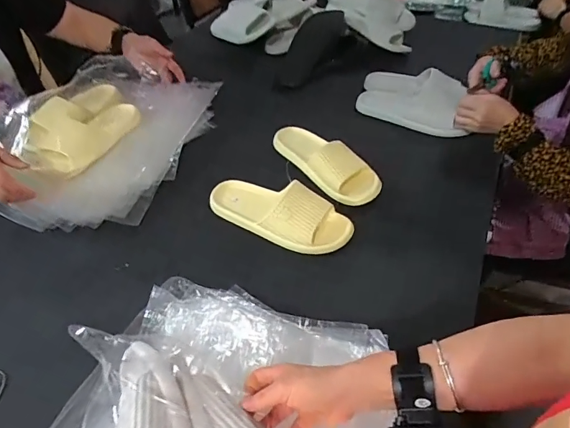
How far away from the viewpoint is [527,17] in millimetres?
1544

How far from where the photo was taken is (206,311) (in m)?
0.563

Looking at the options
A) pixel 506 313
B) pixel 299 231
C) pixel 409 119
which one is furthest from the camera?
pixel 506 313

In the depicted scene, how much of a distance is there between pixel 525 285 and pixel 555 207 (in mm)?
262

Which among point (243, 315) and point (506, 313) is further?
point (506, 313)

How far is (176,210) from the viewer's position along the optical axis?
2.575ft

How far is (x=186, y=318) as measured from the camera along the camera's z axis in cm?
56.0

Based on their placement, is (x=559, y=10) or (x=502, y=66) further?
(x=559, y=10)

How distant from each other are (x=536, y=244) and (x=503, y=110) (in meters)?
0.382

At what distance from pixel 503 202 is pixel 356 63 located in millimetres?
581

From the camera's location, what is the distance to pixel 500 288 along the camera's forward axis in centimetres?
117.1

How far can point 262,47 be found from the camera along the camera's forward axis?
4.417ft

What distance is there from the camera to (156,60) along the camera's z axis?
101.9 cm

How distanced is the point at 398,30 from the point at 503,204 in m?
0.611

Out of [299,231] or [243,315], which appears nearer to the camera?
[243,315]

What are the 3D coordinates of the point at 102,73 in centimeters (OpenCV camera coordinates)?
(-41.2, -31.7, 95.1)

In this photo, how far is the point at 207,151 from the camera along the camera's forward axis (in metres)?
0.958

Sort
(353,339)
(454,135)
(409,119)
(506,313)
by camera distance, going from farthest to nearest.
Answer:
(506,313) > (409,119) > (454,135) > (353,339)

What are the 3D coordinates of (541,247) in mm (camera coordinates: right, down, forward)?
(633, 83, 1042)

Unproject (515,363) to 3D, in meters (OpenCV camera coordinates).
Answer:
(0.184, 0.119, 0.338)

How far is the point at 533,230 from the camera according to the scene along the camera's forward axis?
103.1 centimetres

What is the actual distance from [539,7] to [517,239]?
3.164ft

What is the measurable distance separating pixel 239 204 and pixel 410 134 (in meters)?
0.460
